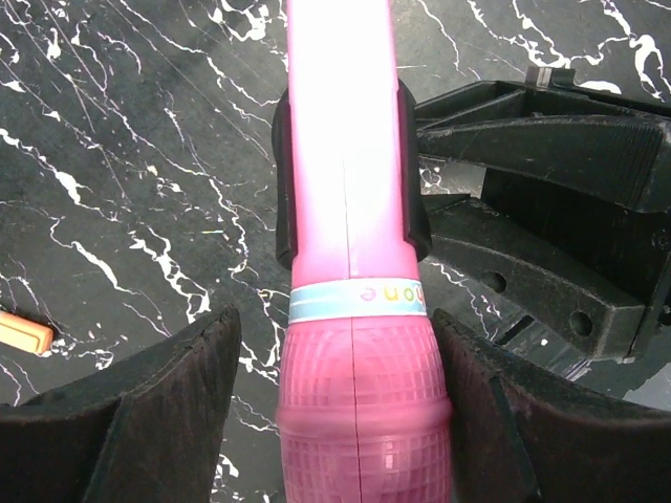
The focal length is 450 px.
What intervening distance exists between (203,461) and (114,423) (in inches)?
1.94

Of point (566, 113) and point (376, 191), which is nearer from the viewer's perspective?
point (376, 191)

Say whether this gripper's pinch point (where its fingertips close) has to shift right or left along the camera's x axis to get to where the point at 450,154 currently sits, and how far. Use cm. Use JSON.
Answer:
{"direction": "right", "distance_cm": 4.1}

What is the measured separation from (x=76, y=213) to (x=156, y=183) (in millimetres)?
71

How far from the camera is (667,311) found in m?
0.137

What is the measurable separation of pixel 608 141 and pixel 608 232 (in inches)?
1.34

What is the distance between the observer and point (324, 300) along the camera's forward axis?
106 millimetres

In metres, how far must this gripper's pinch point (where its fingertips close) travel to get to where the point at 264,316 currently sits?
0.246

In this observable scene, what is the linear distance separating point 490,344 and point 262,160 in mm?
284

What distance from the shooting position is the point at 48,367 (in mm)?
396

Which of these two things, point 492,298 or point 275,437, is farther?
point 275,437

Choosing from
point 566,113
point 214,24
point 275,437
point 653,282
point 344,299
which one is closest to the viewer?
point 344,299

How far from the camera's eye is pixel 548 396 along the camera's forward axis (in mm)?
72

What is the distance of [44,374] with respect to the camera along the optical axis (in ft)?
1.304

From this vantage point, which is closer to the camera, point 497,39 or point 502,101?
point 502,101

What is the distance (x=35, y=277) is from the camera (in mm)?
376

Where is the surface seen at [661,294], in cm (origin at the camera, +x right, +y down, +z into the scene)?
(9.4, 1.3, 12.9)

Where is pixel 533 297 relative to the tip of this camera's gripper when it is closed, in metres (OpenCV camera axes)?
(0.068, -0.004, 0.002)

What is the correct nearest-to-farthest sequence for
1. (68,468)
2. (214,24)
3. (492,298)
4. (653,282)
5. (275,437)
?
(68,468), (653,282), (214,24), (492,298), (275,437)

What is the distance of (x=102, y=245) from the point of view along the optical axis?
0.370 metres

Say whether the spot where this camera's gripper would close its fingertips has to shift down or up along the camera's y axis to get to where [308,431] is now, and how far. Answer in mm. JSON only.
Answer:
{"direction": "down", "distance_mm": 19}

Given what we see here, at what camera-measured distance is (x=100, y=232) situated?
36.8 cm

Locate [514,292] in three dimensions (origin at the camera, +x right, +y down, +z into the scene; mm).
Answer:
(62, 14, 157)

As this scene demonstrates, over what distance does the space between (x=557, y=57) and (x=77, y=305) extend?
0.433m

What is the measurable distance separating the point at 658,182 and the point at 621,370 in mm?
354

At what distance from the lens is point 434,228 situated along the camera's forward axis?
0.173 meters

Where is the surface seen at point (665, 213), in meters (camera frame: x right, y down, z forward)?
(0.091, -0.011, 0.123)
